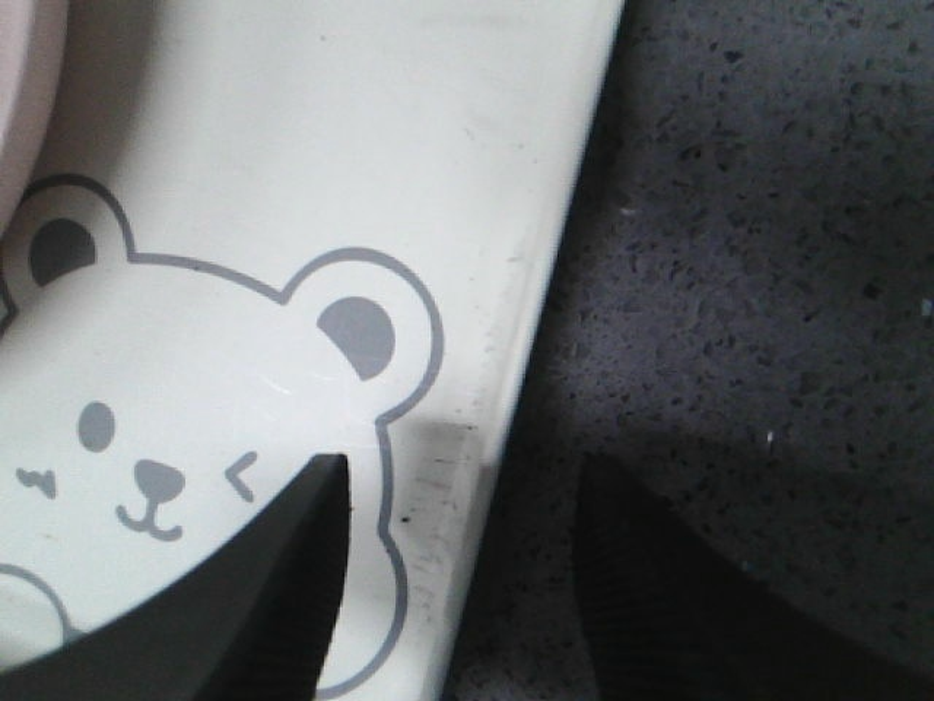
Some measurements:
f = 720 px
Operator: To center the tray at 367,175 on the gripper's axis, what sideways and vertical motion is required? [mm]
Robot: left by 19 mm, up by 48 mm
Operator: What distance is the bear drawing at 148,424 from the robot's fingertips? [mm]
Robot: 76 mm
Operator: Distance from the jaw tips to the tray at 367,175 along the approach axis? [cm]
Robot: 4.2 cm
